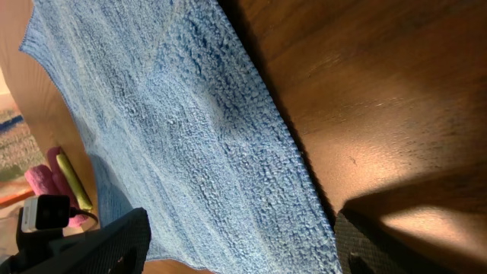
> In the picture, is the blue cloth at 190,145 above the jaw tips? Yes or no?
yes
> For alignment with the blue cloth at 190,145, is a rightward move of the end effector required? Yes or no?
no
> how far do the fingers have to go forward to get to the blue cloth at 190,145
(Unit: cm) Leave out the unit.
5.4
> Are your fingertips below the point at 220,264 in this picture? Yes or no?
no
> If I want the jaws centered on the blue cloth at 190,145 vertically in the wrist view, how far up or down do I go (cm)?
0.8 up
